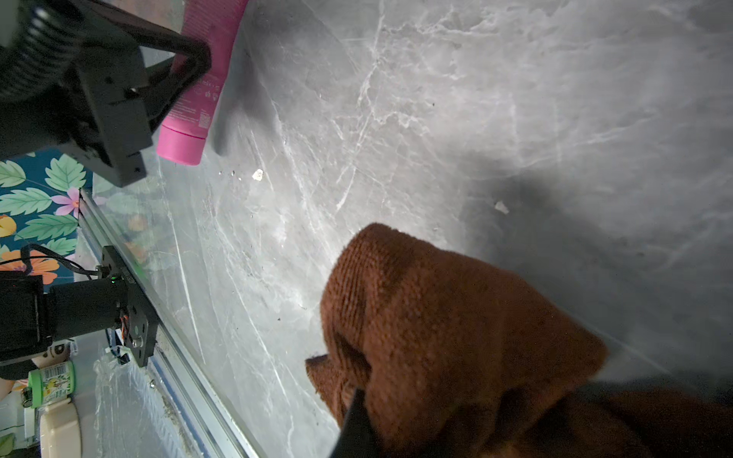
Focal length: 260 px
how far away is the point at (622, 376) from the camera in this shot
About 9.1 centimeters
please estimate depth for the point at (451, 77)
About 11.9 centimeters
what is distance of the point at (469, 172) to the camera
About 11.6 centimeters
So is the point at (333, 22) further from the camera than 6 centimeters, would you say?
Yes
